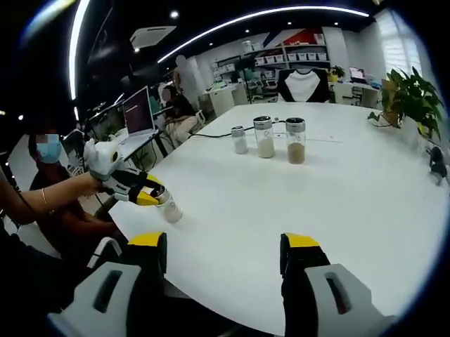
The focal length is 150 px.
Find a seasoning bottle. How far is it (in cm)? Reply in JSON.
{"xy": [263, 123], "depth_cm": 39.1}
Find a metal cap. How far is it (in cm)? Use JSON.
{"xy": [296, 124], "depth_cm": 33.0}
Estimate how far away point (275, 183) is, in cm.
35.4
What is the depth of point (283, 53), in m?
3.333
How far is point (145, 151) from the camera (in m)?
2.298
